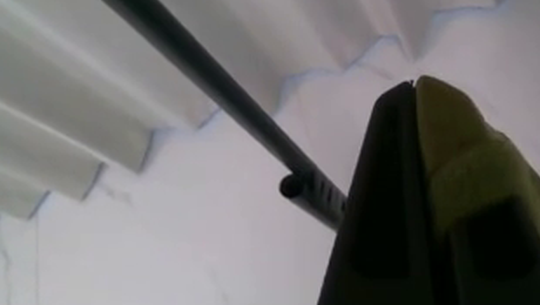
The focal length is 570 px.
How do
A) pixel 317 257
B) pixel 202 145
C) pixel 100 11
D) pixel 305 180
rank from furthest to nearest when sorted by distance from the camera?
pixel 202 145
pixel 317 257
pixel 100 11
pixel 305 180

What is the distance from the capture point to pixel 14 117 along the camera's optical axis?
4.352 feet

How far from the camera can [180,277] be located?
1.406m

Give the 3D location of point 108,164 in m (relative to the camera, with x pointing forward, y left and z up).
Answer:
(1.621, 0.424, -0.029)

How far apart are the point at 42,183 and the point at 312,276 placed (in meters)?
0.711

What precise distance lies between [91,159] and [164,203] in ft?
0.761

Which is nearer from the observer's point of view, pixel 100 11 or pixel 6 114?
pixel 100 11

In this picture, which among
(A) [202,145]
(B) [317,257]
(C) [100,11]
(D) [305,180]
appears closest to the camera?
(D) [305,180]

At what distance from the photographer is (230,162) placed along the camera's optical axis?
1.461 metres

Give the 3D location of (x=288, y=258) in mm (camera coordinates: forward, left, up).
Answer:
(1305, -48, -239)

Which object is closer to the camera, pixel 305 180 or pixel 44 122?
pixel 305 180

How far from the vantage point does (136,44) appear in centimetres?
120.2

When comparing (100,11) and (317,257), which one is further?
(317,257)

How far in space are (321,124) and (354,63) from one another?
0.179 metres

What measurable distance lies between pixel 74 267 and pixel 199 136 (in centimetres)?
45.4

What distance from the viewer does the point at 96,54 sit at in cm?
121.1

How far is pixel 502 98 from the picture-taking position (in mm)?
1208

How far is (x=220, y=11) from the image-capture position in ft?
3.856

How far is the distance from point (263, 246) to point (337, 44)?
50.3 cm

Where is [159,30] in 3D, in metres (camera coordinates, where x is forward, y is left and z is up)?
(0.351, 0.065, 0.074)

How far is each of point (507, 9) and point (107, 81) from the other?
3.109 ft

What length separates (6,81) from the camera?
1205 millimetres

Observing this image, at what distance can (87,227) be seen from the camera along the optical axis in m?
1.577
